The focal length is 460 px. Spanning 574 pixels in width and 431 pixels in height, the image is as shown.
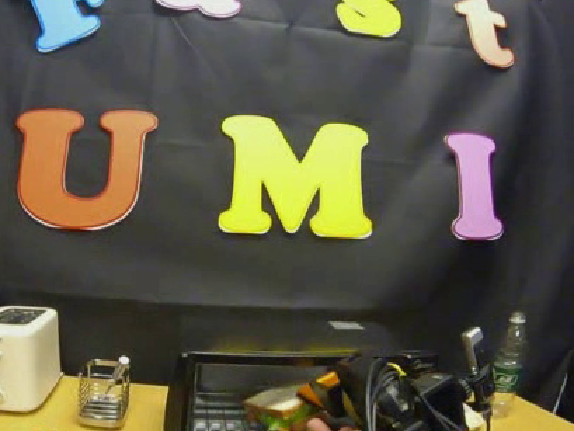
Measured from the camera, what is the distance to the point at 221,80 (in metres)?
0.952

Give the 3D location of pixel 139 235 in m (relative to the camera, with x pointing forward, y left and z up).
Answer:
(0.856, 0.292, -0.043)

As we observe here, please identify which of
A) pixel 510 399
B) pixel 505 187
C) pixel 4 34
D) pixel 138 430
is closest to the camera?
pixel 138 430

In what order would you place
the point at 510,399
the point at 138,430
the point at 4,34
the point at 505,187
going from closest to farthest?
the point at 138,430, the point at 510,399, the point at 4,34, the point at 505,187

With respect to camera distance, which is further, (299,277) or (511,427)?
(299,277)

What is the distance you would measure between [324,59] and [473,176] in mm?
464

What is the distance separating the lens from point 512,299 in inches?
39.50

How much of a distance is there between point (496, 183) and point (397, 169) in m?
0.273

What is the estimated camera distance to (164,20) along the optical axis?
936 millimetres

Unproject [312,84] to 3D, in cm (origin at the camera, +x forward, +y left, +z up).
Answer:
(100.5, -7.0, 34.1)

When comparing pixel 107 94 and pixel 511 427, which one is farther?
pixel 107 94

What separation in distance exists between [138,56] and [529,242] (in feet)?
3.490

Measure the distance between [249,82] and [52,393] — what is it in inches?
32.38

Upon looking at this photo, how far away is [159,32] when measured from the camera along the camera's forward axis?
930 millimetres

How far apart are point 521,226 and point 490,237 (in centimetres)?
11.6

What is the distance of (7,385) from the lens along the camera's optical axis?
508mm

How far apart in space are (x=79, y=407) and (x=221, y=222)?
49.6 centimetres

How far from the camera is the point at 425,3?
42.84 inches

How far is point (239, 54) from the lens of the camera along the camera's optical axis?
0.969 metres

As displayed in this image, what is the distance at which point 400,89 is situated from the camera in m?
1.034

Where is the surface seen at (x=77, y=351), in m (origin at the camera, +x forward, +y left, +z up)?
(0.793, 0.413, -0.314)

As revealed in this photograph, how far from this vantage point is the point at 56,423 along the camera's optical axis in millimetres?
504

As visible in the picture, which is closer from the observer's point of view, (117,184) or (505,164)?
(117,184)
